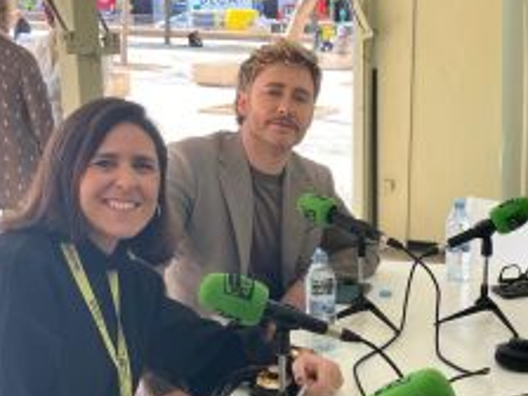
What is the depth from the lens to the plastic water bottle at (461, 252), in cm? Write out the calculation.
Edges: (458, 198), (457, 282)
True size parallel to the image plane ≈ 24.2 cm
Apparent size = √((458 - 457)² + (282 - 198)²) = 84 px
Focal length ≈ 880 px
Depth = focal length · true size / apparent size = 880 · 24.2 / 84 = 253.5 cm
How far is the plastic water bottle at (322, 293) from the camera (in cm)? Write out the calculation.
Edges: (320, 247), (320, 351)
True size parallel to the image plane ≈ 24.5 cm
Apparent size = 351 - 247 = 104 px
Depth = focal length · true size / apparent size = 880 · 24.5 / 104 = 207.3 cm
